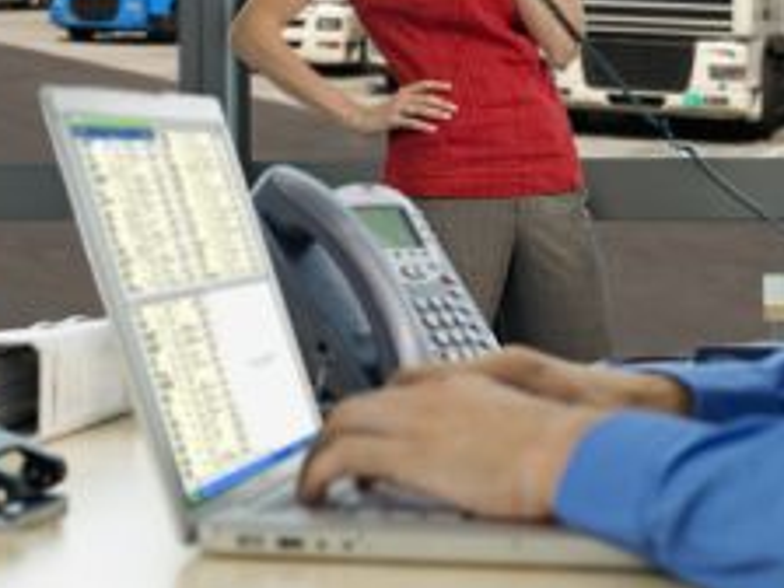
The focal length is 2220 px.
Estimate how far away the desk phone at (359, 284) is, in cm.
165.6
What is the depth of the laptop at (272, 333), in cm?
133.4
